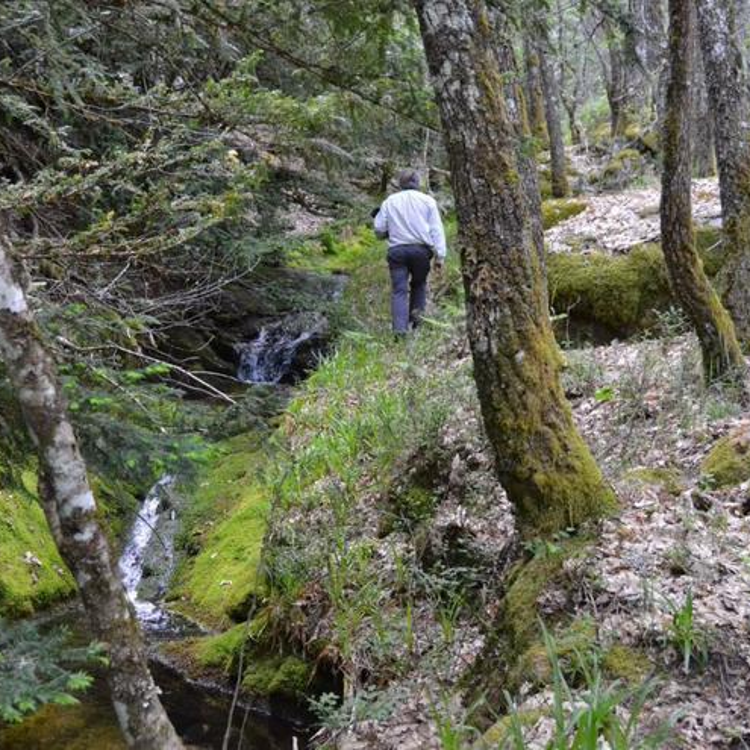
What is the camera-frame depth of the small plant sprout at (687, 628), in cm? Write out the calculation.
Edges: (689, 592), (686, 673)
Actual span across the line of sight ≈ 36.4 cm
Span in pixels = sqrt((689 - 686)^2 + (673 - 592)^2) = 81 px
Focal length ≈ 840 px
Distance from the camera = focal length * actual span / span in pixels = 840 * 36.4 / 81 = 377.5 cm
